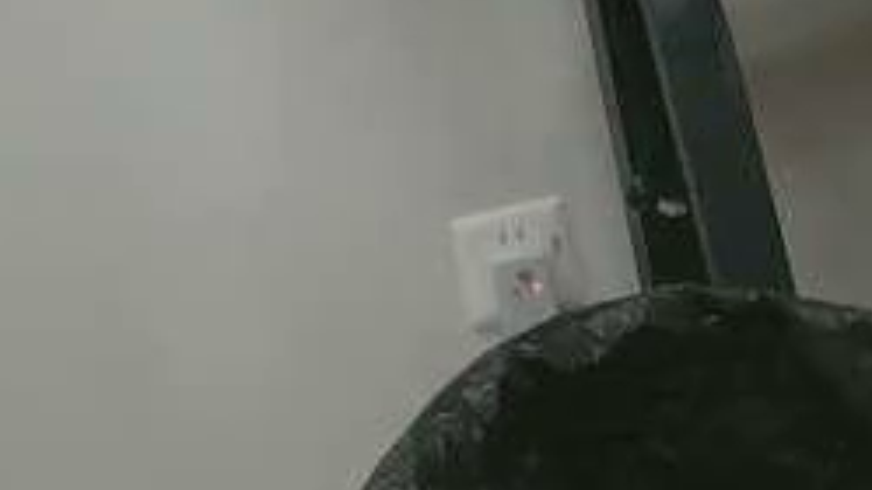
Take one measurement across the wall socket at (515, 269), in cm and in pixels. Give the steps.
Real size ≈ 8.4 cm
Edges: (461, 279), (572, 259)
Size in pixels = √((572 - 461)² + (279 - 259)²) = 113 px
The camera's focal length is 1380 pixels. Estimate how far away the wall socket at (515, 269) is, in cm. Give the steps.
Distance = focal length × real size / size in pixels = 1380 × 8.4 / 113 = 102.6 cm
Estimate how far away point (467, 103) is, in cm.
103.6
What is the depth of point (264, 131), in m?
1.046
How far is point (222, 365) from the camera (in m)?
1.079
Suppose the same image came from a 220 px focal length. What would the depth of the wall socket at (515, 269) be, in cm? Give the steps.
Distance = focal length × real size / size in pixels = 220 × 8.4 / 113 = 16.4 cm
